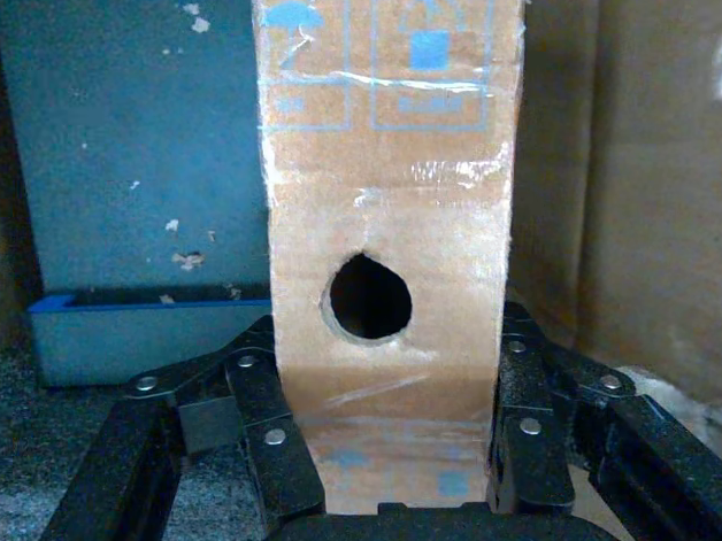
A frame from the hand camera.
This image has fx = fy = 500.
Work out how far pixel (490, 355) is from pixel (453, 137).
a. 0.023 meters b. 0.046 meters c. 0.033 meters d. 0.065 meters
b.

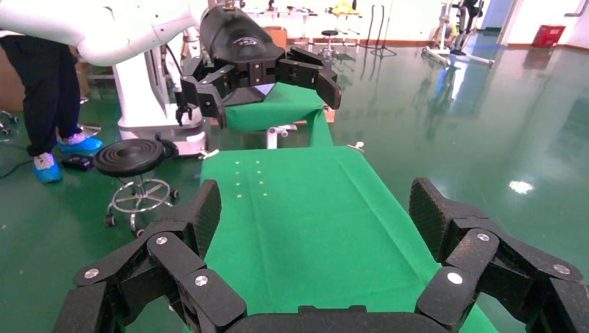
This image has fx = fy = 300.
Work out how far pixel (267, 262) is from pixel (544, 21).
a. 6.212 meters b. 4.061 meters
a.

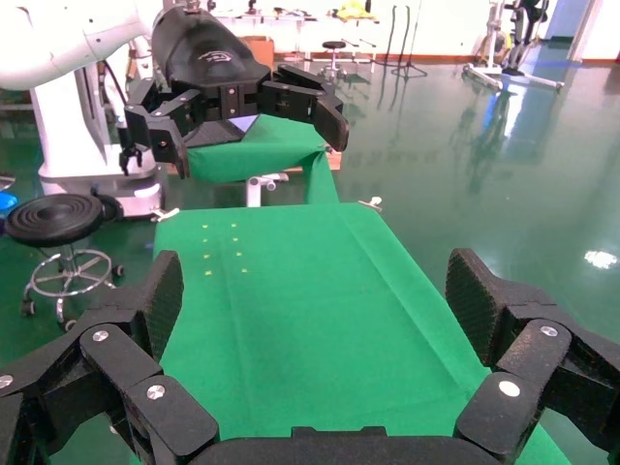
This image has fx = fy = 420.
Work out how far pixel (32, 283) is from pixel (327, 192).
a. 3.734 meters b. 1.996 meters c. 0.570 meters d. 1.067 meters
d.

